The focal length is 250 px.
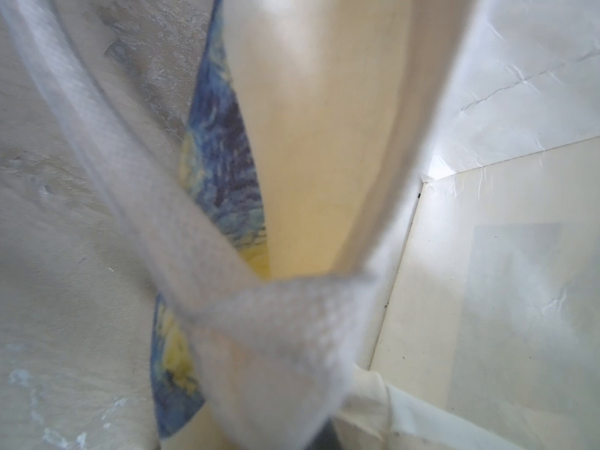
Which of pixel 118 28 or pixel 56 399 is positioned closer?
pixel 56 399

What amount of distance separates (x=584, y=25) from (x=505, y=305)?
0.698 feet

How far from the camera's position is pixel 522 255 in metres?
0.249

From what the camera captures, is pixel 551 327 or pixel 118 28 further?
pixel 551 327

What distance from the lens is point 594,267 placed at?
218 mm

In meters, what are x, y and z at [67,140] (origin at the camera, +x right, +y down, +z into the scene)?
(-0.133, -0.045, 0.143)

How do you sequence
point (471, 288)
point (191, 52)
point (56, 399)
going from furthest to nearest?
point (471, 288) → point (191, 52) → point (56, 399)

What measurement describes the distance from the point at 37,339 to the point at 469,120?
339mm

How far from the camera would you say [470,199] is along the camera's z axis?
28.9cm

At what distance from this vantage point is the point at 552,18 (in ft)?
0.421

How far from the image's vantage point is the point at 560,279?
0.753 ft

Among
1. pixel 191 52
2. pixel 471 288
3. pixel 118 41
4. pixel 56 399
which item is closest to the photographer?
pixel 56 399

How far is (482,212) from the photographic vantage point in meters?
0.279

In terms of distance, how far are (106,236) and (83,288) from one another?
0.028 m

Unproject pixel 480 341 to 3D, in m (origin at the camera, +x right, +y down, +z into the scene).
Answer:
(0.171, 0.102, 0.239)

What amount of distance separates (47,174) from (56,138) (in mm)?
21

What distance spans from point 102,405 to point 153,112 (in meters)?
0.168

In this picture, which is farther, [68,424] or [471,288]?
[471,288]

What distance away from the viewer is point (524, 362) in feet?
0.712

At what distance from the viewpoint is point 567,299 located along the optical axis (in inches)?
8.81

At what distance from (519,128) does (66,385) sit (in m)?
0.364

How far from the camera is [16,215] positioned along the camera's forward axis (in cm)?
12.6

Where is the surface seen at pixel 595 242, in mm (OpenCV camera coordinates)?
(253, 14, 216)
